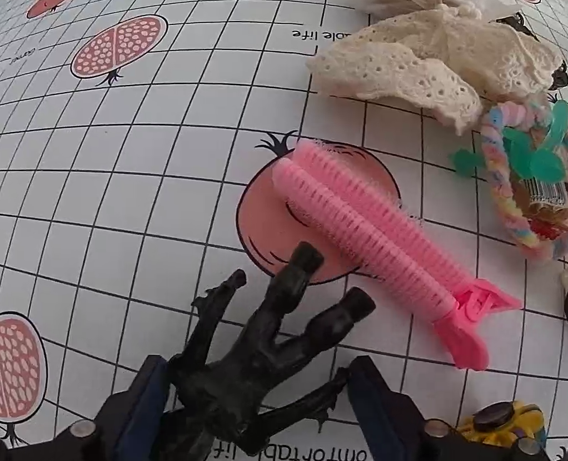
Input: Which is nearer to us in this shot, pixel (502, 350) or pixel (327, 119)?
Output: Pixel (502, 350).
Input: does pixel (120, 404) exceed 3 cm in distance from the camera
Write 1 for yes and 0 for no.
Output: 1
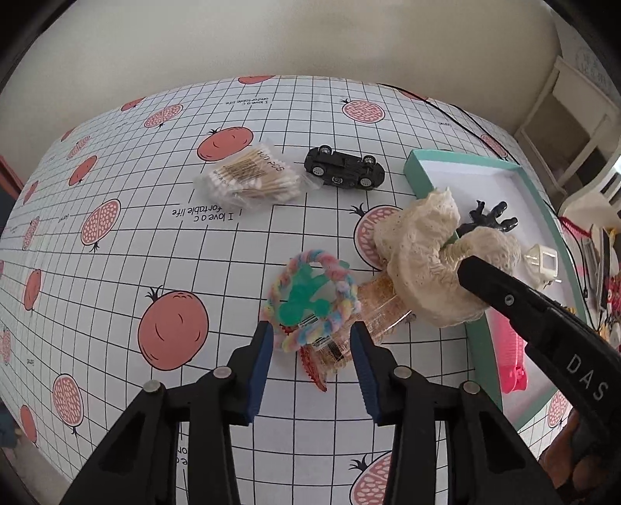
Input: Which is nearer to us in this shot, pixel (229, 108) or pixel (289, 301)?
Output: Pixel (289, 301).
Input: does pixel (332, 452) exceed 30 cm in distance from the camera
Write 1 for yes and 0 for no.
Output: 0
